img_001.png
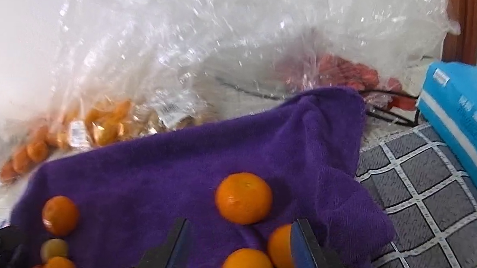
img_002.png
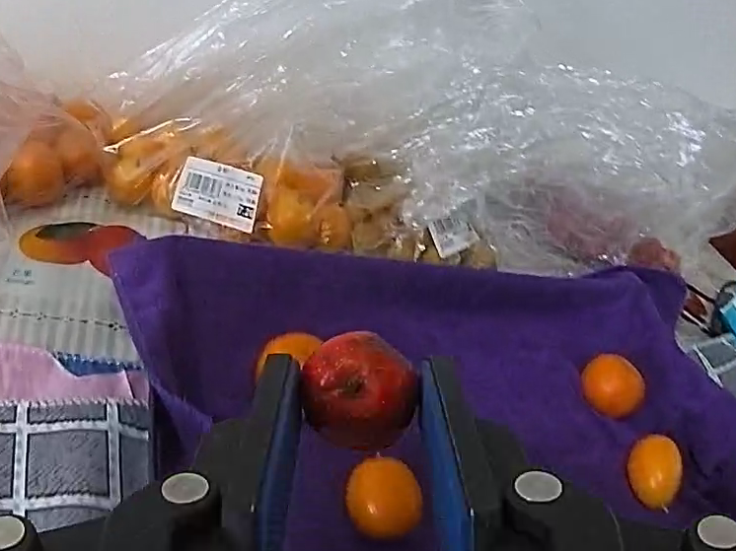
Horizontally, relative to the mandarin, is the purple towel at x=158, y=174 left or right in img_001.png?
left
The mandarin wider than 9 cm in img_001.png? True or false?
false
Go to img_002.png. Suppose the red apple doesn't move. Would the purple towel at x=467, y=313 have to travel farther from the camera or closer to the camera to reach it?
closer
